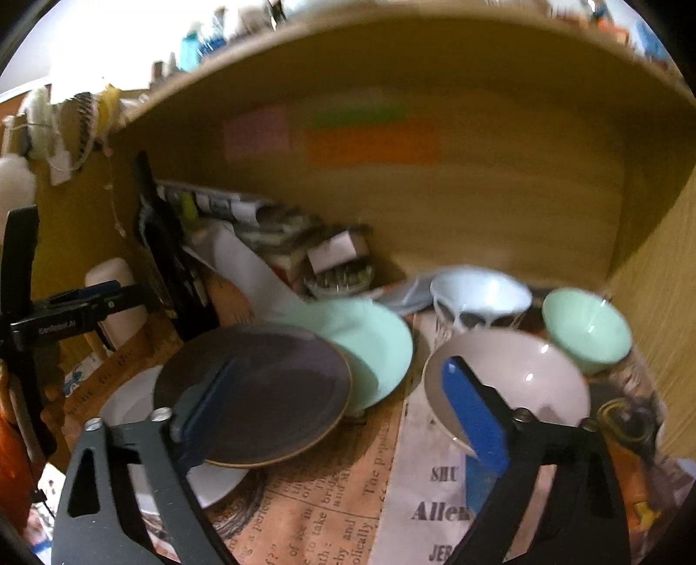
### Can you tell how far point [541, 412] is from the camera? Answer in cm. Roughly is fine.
Approx. 17 centimetres.

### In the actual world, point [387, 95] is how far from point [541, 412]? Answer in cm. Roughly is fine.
Approx. 42 centimetres.

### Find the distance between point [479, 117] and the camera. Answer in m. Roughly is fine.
Approx. 0.27 metres.

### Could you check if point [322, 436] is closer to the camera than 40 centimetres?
Yes.

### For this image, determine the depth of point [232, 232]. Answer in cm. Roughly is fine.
Approx. 35 centimetres.

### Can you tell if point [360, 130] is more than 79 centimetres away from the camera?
No.

